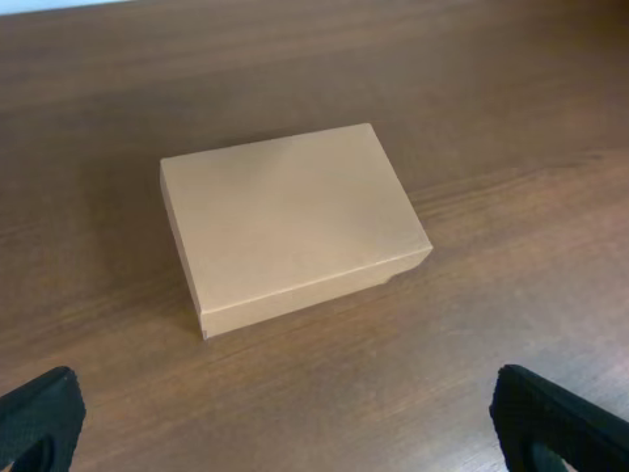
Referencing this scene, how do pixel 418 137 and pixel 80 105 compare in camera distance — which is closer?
pixel 80 105

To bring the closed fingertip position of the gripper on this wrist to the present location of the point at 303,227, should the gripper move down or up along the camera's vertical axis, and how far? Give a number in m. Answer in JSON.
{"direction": "up", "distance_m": 0.041}

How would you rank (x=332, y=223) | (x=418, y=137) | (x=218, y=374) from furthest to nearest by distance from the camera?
(x=418, y=137)
(x=218, y=374)
(x=332, y=223)

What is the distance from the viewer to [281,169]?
1.182ft

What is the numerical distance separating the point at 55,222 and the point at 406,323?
1.192 feet

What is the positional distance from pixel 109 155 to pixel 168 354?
224 mm

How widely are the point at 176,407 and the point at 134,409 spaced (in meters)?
0.03

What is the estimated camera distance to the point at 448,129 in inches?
22.37

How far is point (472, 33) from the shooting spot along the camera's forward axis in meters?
0.67

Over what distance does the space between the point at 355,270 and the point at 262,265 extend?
0.07 metres

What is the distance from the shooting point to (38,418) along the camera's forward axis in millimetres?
76

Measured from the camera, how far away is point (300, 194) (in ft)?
1.16

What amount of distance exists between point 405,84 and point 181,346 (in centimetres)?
44.4

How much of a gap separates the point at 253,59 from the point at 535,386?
545 mm

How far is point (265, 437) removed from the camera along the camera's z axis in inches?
14.31

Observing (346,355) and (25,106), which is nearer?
(346,355)

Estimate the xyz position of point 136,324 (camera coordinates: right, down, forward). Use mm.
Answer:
(-162, 81, 379)

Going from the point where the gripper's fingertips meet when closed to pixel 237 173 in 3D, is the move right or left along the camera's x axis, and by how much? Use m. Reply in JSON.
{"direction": "left", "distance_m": 0.058}

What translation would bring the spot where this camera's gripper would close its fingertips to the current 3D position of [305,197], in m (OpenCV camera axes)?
(-0.002, -0.066, 0.259)

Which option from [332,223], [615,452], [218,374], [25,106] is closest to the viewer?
[615,452]

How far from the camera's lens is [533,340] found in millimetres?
462

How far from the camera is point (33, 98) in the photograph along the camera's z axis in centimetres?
45.4

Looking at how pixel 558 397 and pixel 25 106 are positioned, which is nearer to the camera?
pixel 558 397

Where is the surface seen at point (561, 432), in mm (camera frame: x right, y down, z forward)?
(43, 34, 75)

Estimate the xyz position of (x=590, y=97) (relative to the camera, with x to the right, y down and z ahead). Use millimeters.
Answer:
(415, -209, 659)

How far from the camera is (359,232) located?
13.78 inches

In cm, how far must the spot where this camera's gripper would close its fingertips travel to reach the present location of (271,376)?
30.8
